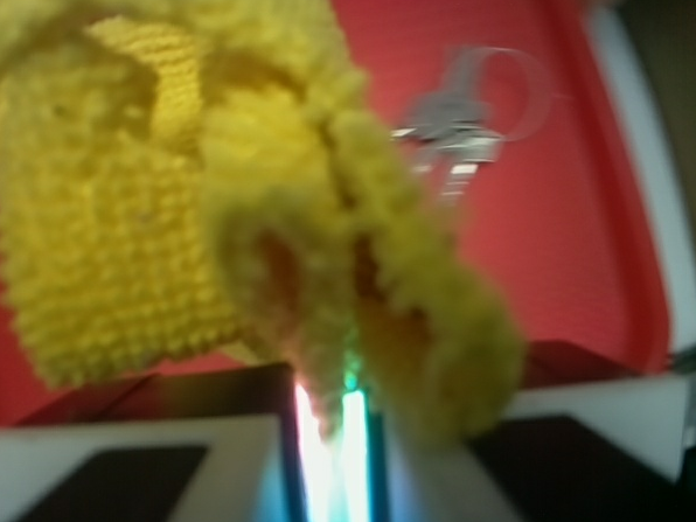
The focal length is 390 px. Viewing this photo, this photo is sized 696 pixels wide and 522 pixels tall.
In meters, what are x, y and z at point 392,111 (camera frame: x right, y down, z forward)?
(0.024, -0.080, 0.207)

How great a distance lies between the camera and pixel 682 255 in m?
0.223

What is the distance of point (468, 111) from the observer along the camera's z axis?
20.5cm

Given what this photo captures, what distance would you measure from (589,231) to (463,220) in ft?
0.238

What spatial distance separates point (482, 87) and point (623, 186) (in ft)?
0.301

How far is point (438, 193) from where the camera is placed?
208 millimetres

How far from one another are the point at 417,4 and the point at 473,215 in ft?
0.402

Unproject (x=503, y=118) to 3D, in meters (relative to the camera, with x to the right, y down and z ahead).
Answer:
(0.086, -0.078, 0.210)

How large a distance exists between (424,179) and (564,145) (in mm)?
82

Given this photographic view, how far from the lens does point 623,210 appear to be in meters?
0.204

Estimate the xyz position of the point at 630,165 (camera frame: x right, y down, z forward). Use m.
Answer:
(0.150, -0.051, 0.199)

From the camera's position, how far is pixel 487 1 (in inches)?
8.30

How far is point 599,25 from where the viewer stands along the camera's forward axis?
0.221 meters

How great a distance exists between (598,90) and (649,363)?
0.488 feet

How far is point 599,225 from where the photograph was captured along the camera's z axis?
0.699ft

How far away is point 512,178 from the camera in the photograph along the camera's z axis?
0.211m

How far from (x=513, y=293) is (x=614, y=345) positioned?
68 mm

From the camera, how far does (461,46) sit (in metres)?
0.209
